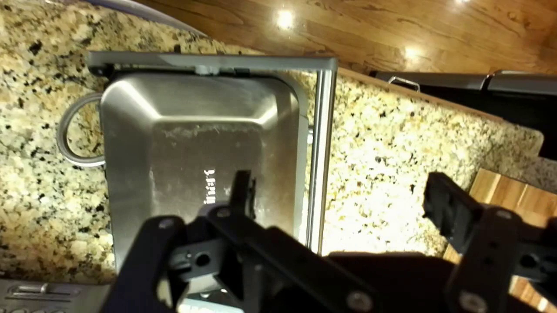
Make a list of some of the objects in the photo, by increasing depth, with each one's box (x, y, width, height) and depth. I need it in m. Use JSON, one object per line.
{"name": "silver metal appliance", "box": [57, 52, 279, 217], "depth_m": 0.340}
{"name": "wooden cutting board", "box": [443, 169, 114, 144], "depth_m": 0.529}

